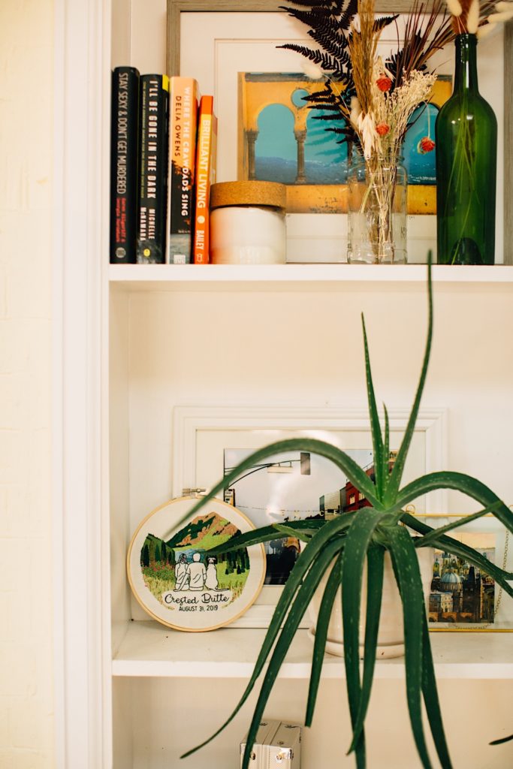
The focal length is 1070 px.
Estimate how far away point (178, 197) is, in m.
1.293
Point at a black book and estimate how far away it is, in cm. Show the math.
Location: (124, 164)
Opposite edges: (122, 262), (125, 67)
Apparent span = √((125 - 122)² + (262 - 67)²) = 195 px
Actual span ≈ 23.2 cm
Distance from the camera = focal length × actual span / apparent span = 1070 × 23.2 / 195 = 127.3 cm
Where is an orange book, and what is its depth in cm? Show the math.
Location: (182, 167)
Opposite edges: (179, 263), (183, 76)
Apparent span = √((183 - 179)² + (263 - 76)²) = 187 px
Actual span ≈ 22.4 cm
Distance from the camera = focal length × actual span / apparent span = 1070 × 22.4 / 187 = 128.2 cm
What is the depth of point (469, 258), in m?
1.318
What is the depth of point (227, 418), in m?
1.433
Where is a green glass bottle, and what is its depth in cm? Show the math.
Location: (466, 167)
Opposite edges: (466, 34), (466, 262)
Apparent span = 262 - 34 = 228 px
Actual span ≈ 28.2 cm
Distance from the camera = focal length × actual span / apparent span = 1070 × 28.2 / 228 = 132.3 cm
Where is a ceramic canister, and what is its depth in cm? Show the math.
Location: (248, 223)
Opposite edges: (246, 263), (249, 182)
Apparent span = √((249 - 246)² + (263 - 182)²) = 81 px
Actual span ≈ 10.0 cm
Distance from the camera = focal length × actual span / apparent span = 1070 × 10.0 / 81 = 132.1 cm
